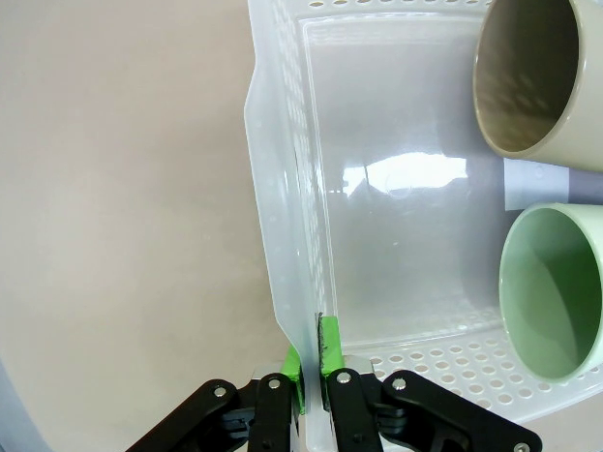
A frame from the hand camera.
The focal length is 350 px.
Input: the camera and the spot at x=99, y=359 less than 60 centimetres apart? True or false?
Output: True
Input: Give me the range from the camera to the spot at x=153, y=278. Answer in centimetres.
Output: 22.2
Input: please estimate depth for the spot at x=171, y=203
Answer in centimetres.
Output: 20.8
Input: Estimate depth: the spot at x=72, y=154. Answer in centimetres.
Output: 20.9
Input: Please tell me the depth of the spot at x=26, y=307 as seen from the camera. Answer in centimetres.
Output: 25.1
